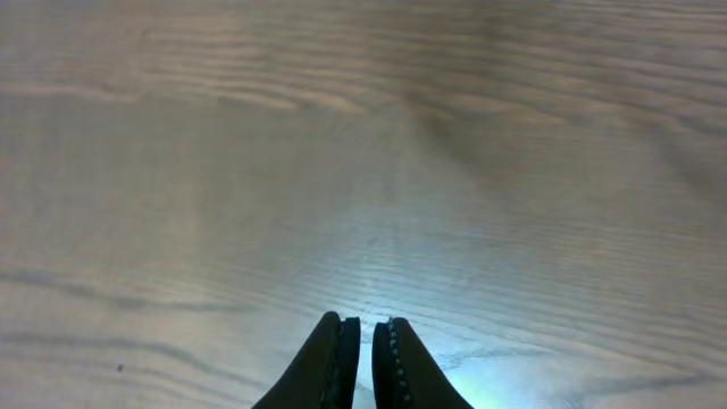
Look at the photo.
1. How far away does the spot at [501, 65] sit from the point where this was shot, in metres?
0.297
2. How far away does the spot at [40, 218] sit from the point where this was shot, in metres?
0.369
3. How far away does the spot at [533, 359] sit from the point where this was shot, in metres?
0.292
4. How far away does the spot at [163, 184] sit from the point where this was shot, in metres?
0.346
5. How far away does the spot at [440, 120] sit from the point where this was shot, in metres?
0.305
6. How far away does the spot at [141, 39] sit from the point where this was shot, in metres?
0.351
